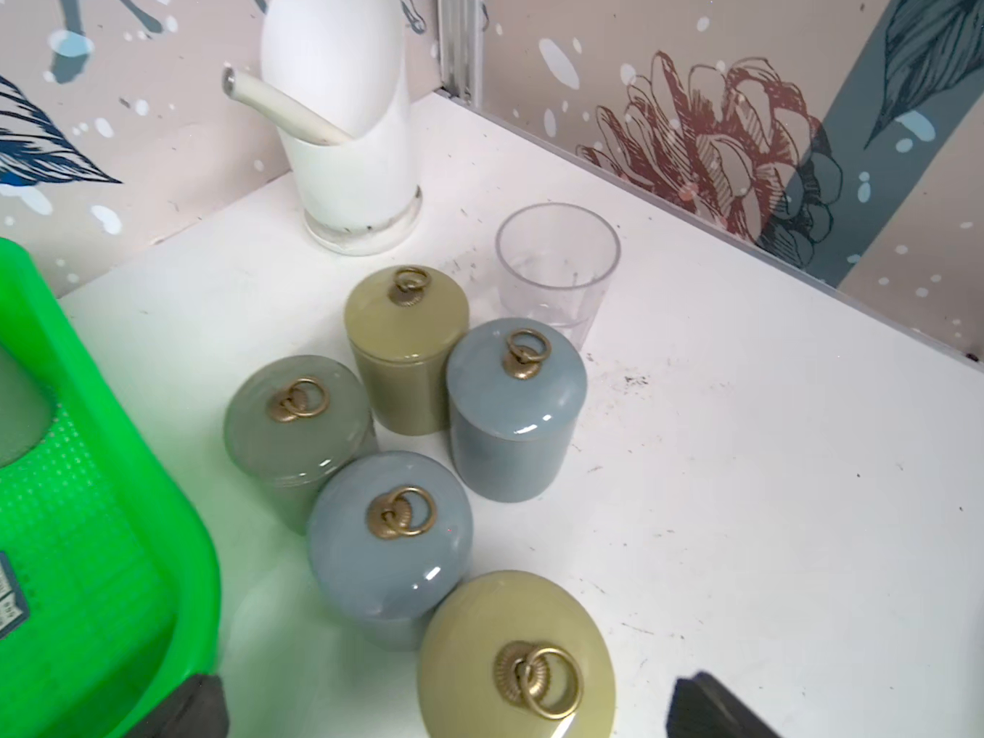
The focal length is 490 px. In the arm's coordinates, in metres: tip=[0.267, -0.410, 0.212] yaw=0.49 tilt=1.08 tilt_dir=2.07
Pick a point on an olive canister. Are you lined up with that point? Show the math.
Olive canister: at (513, 688)
Where the gripper would land if lowered vertically: (456, 734)
Offset right in the picture ≈ 0.022 m
Offset up in the picture ≈ 0.013 m
Picture right, in the arm's axes = (cos(yaw), sin(yaw)) = (cos(0.49), sin(0.49)) = (0.882, 0.471)
Picture up, in the arm's axes = (-sin(yaw), cos(yaw)) = (-0.471, 0.882)
Move = offset right * picture right + offset up * picture up = 0.022 * (0.882, 0.471) + 0.013 * (-0.471, 0.882) = (0.013, 0.022) m
Target = tip + move = (0.267, -0.410) + (0.013, 0.022) = (0.280, -0.388) m
Length of the move = sqrt(0.013^2 + 0.022^2) = 0.026 m
Lined up (within 0.02 m)? 0.026 >= 0.02, so no
